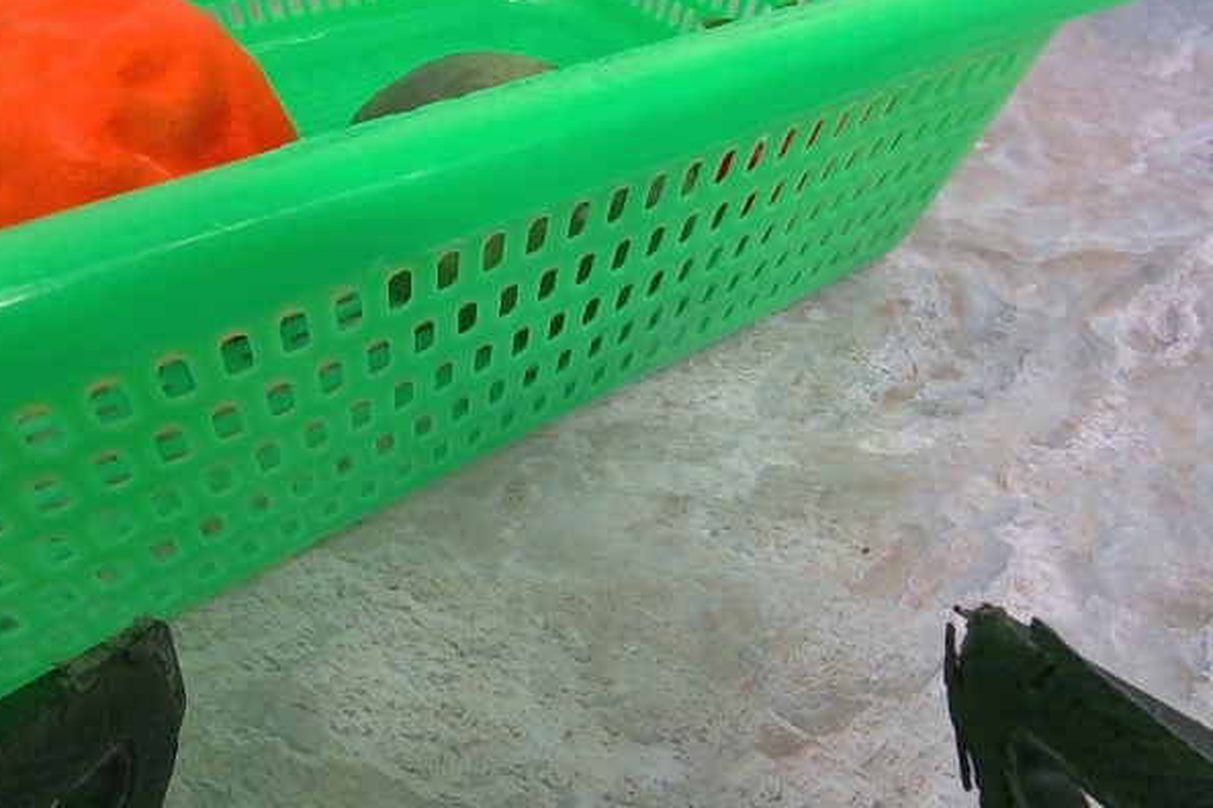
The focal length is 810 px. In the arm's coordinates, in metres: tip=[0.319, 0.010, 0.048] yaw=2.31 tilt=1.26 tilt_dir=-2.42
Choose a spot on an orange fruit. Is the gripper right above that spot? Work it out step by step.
Orange fruit: at (78, 97)
Where the gripper would land: (549, 791)
Gap right in the image ≈ -0.085 m
Gap up in the image ≈ 0.088 m
Image right, in the arm's axes = (cos(yaw), sin(yaw)) = (cos(2.31), sin(2.31)) = (-0.674, 0.739)
Image up, in the arm's axes = (-sin(yaw), cos(yaw)) = (-0.739, -0.674)
Move = gap right * image right + gap up * image up = -0.085 * (-0.674, 0.739) + 0.088 * (-0.739, -0.674) = (-0.008, -0.122) m
New position = tip + move = (0.319, 0.010) + (-0.008, -0.122) = (0.311, -0.112) m
Length of the move = sqrt((-0.008)^2 + (-0.122)^2) = 0.122 m
Lined up (within 0.02 m)? 0.122 >= 0.02, so no
